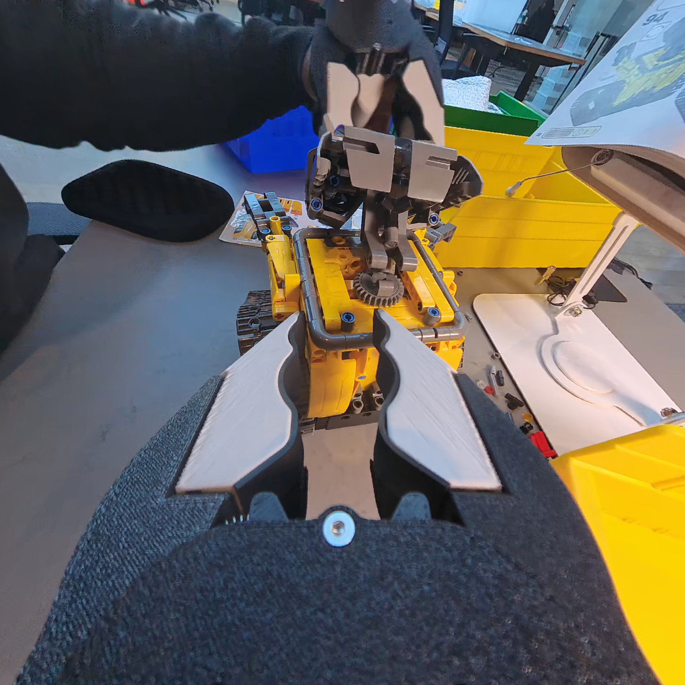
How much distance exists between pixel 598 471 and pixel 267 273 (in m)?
0.33

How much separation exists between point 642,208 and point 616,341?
0.647 ft

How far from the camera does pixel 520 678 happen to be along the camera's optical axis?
1.46 inches

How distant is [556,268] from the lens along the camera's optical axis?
428 mm

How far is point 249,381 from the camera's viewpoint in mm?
91

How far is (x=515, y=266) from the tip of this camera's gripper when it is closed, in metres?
0.36

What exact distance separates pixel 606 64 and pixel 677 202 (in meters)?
0.13

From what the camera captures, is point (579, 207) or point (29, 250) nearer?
point (29, 250)

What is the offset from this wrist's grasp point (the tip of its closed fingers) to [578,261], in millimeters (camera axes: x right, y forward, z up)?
(342, 264, 103)

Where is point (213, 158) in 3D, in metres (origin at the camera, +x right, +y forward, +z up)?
(-0.212, 0.473, 0.302)

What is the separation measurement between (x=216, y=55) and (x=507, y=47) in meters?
3.52

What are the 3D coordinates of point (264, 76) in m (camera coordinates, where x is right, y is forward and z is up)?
(-0.077, 0.281, 0.260)

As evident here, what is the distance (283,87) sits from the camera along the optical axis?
0.940 feet

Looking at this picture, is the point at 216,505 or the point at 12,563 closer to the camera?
the point at 216,505

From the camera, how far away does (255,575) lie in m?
0.05

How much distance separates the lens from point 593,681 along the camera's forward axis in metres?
0.04

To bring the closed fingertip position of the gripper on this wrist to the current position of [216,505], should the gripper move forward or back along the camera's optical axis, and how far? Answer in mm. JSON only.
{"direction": "back", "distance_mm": 94}

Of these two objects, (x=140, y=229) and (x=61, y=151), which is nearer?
(x=140, y=229)

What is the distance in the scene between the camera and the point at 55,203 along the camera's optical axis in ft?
1.39

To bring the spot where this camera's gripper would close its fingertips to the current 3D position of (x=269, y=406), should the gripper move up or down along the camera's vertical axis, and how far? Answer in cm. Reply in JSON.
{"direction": "down", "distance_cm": 3.3}

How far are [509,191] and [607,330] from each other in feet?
0.69

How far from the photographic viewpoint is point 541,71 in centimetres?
459.6

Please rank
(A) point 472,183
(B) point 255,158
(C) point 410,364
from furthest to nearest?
(B) point 255,158 > (A) point 472,183 > (C) point 410,364

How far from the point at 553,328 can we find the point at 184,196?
471mm

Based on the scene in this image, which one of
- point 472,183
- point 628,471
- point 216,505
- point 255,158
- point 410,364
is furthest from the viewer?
point 255,158

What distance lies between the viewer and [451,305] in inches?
6.24

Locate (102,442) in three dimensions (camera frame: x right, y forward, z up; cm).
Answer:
(-16.3, 19.5, -6.8)
